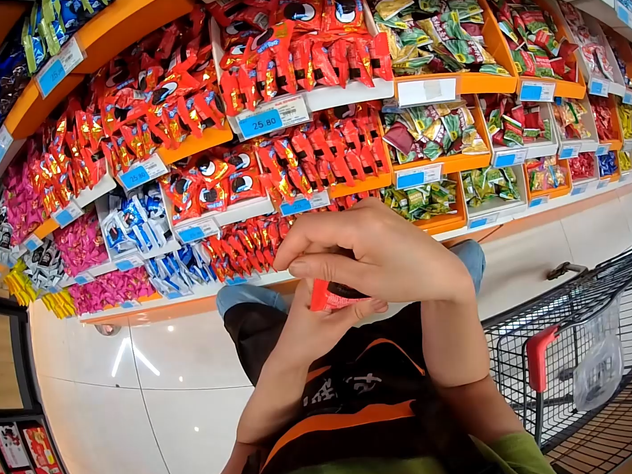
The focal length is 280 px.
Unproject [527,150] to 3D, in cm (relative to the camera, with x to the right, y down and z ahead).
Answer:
(43.3, -18.3, 42.0)

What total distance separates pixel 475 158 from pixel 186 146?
499 mm

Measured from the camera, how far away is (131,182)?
358 millimetres

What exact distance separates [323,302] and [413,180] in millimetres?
342

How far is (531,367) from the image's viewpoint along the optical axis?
26.5cm

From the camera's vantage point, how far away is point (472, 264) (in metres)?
0.56

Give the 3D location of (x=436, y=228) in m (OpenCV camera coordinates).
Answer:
(0.310, -0.024, 0.659)

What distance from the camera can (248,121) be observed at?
32.5 cm

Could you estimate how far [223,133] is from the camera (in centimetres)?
33.1

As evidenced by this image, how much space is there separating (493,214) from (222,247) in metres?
0.69

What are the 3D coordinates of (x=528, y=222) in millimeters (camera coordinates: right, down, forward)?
(1127, -86, 1138)

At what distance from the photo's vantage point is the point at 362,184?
1.512 feet

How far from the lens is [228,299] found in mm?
659

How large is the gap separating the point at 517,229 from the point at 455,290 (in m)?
1.35

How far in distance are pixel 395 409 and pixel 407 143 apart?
1.376ft

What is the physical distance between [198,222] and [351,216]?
1.319ft

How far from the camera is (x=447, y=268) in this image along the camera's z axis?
176 millimetres

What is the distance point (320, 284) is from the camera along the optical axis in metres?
0.22
